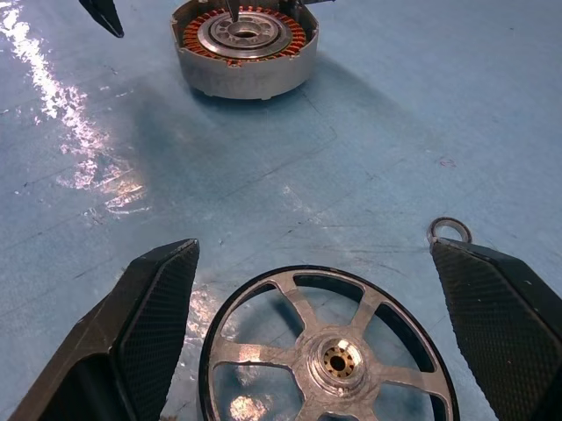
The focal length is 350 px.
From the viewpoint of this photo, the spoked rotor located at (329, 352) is 118 mm away.
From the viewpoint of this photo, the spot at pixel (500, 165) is 211 mm away.
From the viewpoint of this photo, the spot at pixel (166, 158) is 198 mm away.
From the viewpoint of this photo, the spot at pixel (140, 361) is 67 mm away.
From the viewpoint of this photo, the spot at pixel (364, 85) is 250 mm away.
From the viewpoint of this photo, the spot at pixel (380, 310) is 134 mm away.
